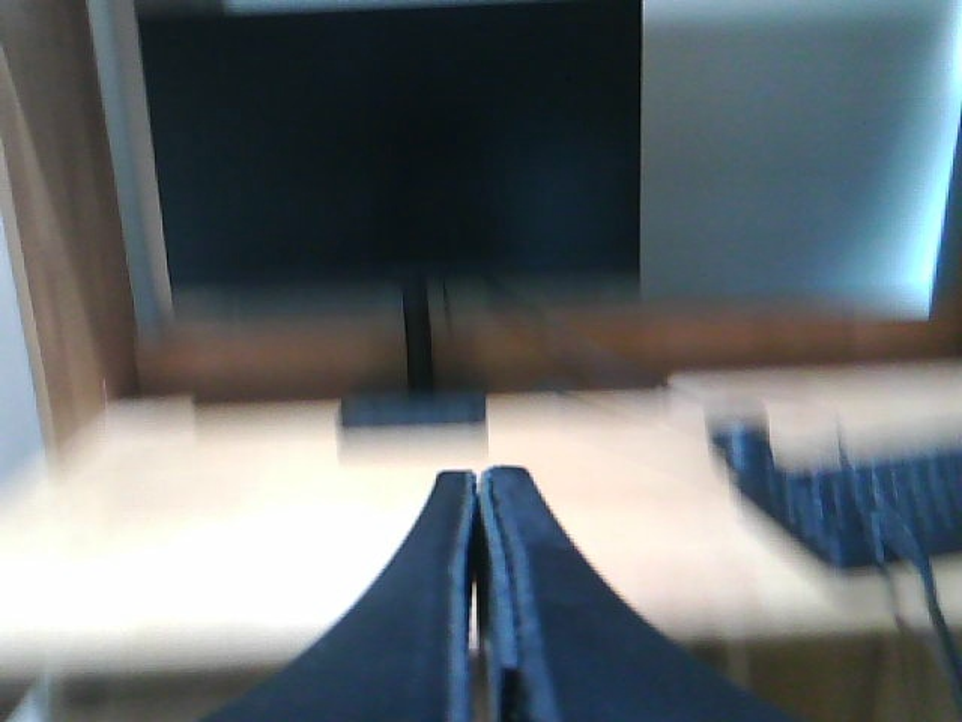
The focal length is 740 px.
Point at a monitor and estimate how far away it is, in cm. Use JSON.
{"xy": [400, 149], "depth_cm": 85.1}
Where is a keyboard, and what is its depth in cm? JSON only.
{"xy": [842, 491], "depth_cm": 61.9}
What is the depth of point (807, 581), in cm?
55.4
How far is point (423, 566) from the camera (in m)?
0.085
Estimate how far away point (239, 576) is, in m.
0.584
